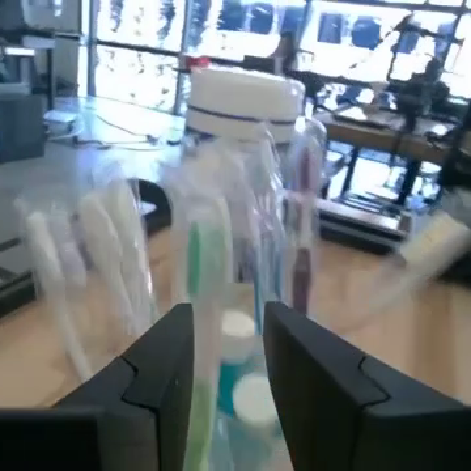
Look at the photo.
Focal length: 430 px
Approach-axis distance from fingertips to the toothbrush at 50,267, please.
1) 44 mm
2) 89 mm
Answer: 1
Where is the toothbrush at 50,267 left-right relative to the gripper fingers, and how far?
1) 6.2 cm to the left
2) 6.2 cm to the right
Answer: 1
